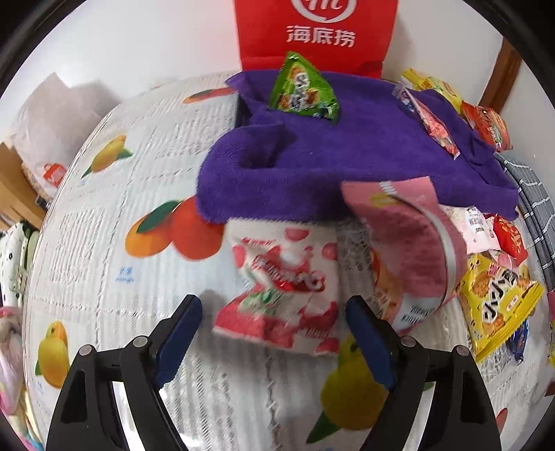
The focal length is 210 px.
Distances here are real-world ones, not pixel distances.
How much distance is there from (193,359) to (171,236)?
0.084 metres

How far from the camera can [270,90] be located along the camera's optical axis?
21.6 cm

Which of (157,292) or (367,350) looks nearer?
(367,350)

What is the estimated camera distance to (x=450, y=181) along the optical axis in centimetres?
11.9

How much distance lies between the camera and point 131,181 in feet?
0.552

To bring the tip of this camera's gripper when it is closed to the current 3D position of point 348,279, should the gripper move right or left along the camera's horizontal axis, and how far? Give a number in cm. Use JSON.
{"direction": "right", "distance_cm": 4.6}

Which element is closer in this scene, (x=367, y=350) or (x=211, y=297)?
(x=367, y=350)

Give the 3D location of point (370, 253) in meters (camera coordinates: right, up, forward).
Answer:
(0.064, -0.008, 0.132)

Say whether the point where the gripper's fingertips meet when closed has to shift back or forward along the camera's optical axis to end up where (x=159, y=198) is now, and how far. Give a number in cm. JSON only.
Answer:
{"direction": "forward", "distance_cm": 2.5}

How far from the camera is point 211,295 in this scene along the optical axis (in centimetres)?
12.0

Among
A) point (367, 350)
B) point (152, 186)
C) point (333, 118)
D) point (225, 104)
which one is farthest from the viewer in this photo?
point (225, 104)

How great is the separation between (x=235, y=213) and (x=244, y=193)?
0.017 metres

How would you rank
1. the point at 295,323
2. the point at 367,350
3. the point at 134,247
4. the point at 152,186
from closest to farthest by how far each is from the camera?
the point at 367,350 < the point at 295,323 < the point at 134,247 < the point at 152,186

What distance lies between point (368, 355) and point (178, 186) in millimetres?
175

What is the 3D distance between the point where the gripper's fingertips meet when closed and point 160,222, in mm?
100

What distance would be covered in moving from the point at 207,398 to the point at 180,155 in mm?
199

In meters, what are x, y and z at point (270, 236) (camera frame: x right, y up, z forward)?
(-0.002, 0.003, 0.128)

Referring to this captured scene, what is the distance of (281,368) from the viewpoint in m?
0.100

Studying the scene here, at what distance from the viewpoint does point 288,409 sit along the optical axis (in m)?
0.088

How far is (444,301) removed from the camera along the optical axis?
8.1 cm

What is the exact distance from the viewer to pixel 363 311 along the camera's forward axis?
0.094 metres

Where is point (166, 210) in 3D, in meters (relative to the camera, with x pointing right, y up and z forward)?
(-0.084, 0.024, 0.150)

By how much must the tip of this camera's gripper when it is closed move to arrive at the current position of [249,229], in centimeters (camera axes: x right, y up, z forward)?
(-1.5, 4.2, 0.1)

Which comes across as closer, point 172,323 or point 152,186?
point 172,323

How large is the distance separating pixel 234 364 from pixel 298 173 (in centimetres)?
11.2

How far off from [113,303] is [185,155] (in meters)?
0.143

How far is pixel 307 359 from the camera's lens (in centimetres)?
10.3
